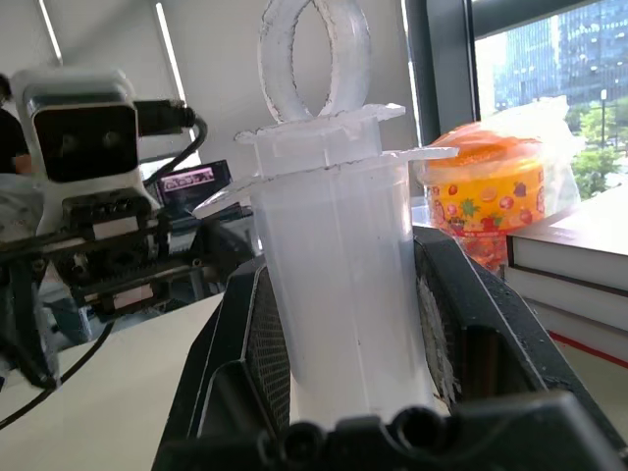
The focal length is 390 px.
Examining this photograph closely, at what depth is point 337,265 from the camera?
7.8 cm

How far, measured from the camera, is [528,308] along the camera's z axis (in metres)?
0.064

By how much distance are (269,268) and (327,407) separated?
34mm

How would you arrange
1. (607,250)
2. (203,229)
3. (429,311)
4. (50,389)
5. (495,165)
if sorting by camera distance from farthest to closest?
(495,165)
(607,250)
(203,229)
(50,389)
(429,311)

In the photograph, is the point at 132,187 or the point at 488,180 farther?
the point at 488,180

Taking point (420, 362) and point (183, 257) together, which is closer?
point (420, 362)

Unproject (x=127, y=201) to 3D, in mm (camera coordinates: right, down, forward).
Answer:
(-80, -15, 170)

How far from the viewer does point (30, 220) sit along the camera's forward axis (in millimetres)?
220

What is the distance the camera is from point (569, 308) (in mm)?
330

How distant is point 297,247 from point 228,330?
0.021 metres

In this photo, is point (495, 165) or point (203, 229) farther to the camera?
point (495, 165)

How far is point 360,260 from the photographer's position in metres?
0.078

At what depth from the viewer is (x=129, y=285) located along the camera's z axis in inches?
6.56

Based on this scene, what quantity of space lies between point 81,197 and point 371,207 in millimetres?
150

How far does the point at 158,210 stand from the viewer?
0.576 ft

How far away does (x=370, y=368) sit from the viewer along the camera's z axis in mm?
85

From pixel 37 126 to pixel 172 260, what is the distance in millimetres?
76

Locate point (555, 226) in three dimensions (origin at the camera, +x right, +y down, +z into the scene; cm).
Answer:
(22.8, -0.9, 35.5)

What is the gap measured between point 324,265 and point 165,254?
12.0cm

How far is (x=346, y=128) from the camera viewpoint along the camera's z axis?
7.3 centimetres

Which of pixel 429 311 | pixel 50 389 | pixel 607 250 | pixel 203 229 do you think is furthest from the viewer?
pixel 607 250

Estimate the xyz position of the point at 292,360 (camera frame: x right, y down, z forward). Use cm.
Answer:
(-0.4, 2.9, 8.9)

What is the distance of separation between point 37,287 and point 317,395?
0.399 ft
